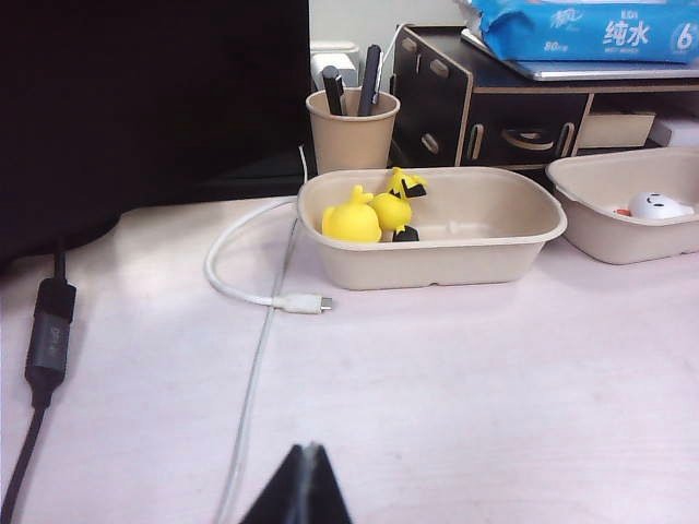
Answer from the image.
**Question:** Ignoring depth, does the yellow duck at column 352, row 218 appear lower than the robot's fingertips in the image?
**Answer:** No.

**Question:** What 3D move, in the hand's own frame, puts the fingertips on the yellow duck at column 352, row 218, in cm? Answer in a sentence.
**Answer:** It's 0.3 cm to the right, 5.5 cm down and 23.9 cm forward in the gripper's frame.

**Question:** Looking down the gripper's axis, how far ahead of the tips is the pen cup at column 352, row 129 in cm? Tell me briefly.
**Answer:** 30.6 cm along the approach axis.

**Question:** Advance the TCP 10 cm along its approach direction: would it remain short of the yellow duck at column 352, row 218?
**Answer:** Yes.

